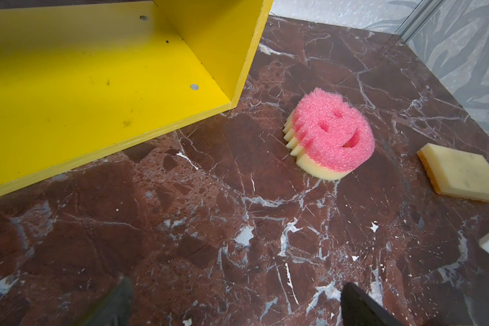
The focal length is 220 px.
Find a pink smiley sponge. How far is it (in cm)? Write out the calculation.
Location: (328, 133)
Edges: (294, 109), (359, 164)
Size in the image = √((359 - 294)² + (164 - 109)²) = 85 px
Physical size ≈ 9.3 cm
Depth = focal length · physical size / size in the image = 220 · 9.3 / 85 = 24.1 cm
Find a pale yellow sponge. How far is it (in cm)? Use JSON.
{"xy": [462, 176], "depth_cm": 30.7}
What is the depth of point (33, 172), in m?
0.17
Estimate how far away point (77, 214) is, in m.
0.17
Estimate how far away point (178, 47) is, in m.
0.28
